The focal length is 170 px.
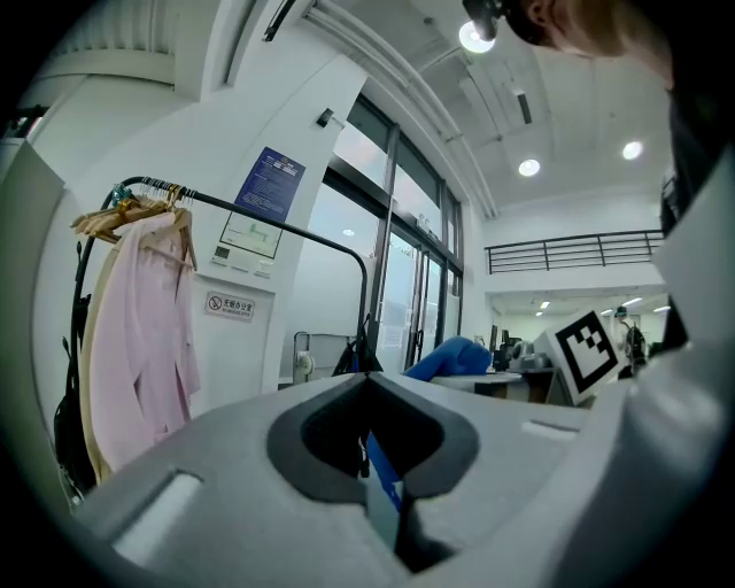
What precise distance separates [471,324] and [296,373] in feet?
11.69

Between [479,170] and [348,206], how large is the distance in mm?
3412

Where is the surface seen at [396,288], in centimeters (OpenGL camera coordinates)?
(35.5, 2.7, -211.1)

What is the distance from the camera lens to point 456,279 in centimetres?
354.8

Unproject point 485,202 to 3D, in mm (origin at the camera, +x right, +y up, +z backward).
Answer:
(3202, 2417, -3915)

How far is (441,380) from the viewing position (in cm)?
13.4

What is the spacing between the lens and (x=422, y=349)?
95.70 inches

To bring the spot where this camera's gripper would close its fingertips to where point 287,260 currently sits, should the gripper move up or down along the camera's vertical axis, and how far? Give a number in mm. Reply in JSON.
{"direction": "up", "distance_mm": 230}

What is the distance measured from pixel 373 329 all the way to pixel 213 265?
146.1 cm

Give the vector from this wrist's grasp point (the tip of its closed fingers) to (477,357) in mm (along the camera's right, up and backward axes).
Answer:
(97, -11, -35)

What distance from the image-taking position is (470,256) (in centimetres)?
365.5

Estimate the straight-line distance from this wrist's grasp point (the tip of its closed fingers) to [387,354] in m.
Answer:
1.99

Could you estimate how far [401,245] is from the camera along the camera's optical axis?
221.5 cm

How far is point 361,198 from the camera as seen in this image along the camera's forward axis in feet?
5.80

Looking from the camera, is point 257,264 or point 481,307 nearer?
point 257,264

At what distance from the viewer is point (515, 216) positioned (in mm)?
3865

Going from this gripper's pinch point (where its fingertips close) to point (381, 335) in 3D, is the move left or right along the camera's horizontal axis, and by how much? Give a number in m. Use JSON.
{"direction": "right", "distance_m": 0.148}

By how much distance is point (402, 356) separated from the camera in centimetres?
216.8

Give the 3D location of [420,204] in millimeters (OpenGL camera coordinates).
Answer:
(906, 1474, -2724)

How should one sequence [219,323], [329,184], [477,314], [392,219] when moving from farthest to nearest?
[477,314], [392,219], [329,184], [219,323]

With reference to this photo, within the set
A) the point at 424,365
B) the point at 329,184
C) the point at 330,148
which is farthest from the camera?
the point at 329,184

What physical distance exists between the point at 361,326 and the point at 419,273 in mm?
1878

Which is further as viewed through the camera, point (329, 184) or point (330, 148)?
point (329, 184)

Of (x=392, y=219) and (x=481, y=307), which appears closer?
(x=392, y=219)

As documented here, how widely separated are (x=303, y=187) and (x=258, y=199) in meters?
0.31

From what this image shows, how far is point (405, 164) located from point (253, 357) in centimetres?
327.7

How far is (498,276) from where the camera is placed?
13.068 feet
